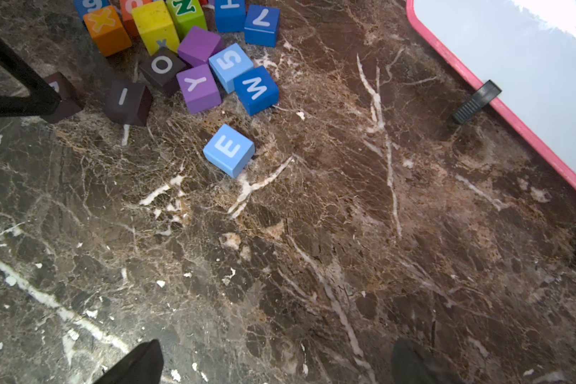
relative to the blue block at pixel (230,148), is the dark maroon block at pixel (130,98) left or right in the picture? left
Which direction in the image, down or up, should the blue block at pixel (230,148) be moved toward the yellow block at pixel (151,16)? up
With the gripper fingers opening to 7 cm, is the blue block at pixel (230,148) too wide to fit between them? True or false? false
